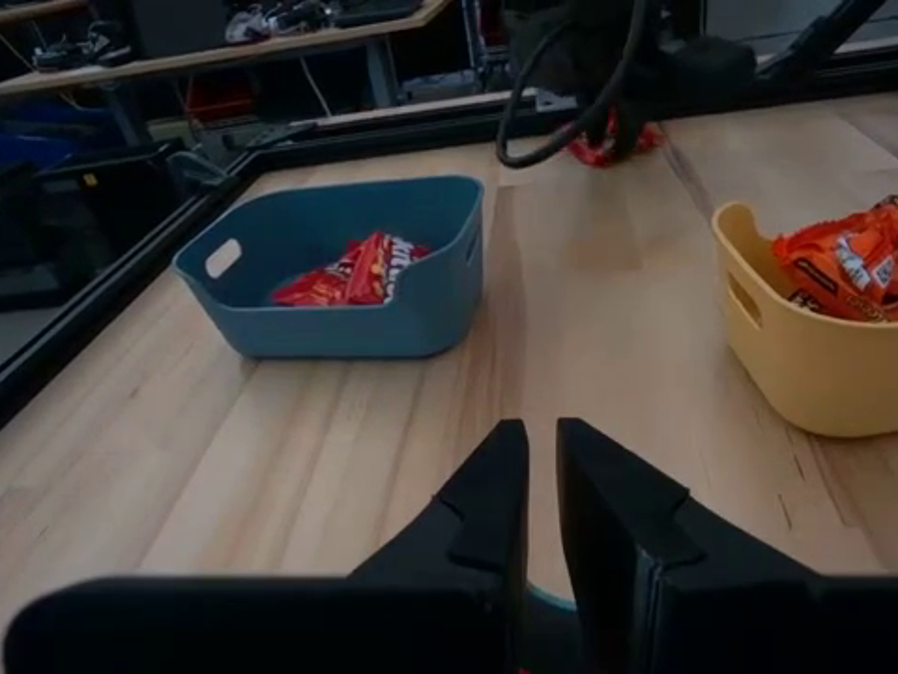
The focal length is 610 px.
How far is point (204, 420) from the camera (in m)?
0.29
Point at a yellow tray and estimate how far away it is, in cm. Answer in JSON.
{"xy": [857, 380], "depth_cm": 19.7}
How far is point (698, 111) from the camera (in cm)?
53.9
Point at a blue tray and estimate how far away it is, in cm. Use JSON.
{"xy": [283, 233], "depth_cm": 37.6}
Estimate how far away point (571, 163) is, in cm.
49.6
